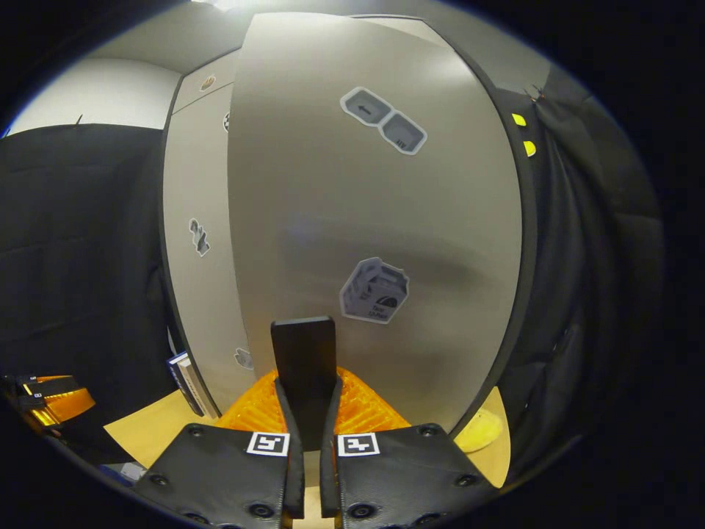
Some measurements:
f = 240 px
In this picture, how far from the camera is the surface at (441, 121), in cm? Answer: 12.5 cm
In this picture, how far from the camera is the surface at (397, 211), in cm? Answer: 13.8 cm
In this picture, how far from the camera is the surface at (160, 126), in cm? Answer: 66.1 cm
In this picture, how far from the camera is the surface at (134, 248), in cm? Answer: 54.5 cm
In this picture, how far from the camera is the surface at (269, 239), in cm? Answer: 13.4 cm
